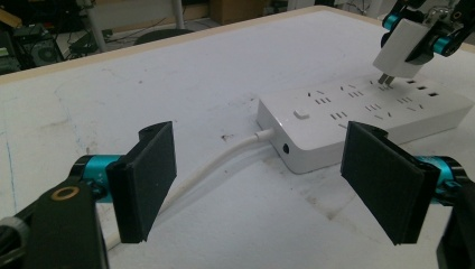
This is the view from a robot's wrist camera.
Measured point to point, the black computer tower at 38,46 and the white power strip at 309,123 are 1550 millimetres apart.
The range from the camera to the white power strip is 216 millimetres.
